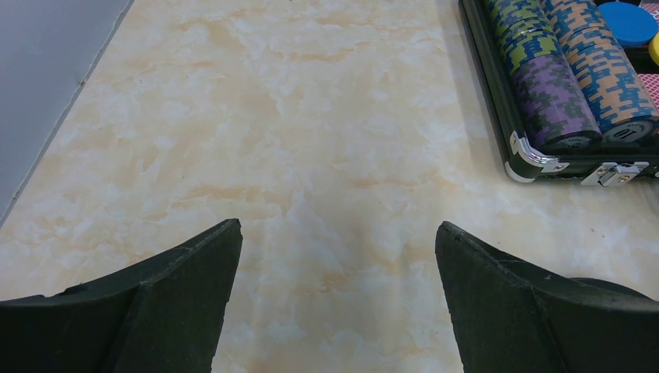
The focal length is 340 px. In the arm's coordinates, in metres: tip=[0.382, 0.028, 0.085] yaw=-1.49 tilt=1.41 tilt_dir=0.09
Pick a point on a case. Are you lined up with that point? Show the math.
Case: pixel (618, 163)
Spot straight below the gripper: (335, 274)
Gap right in the picture ≈ 0.173 m
Gap up in the picture ≈ 0.057 m
Picture right, in the arm's axes = (cos(yaw), sin(yaw)) = (cos(-1.49), sin(-1.49)) = (0.081, -0.997)
Picture up, in the arm's axes = (-sin(yaw), cos(yaw)) = (0.997, 0.081)
Move = gap right × picture right + gap up × picture up = 0.173 × (0.081, -0.997) + 0.057 × (0.997, 0.081) = (0.071, -0.168) m
Goal = tip + move = (0.382, 0.028) + (0.071, -0.168) = (0.453, -0.140) m
Length of the move = √(0.071² + (-0.168)²) = 0.182 m
Lined up (within 0.02 m)? 0.182 ≥ 0.02, so no
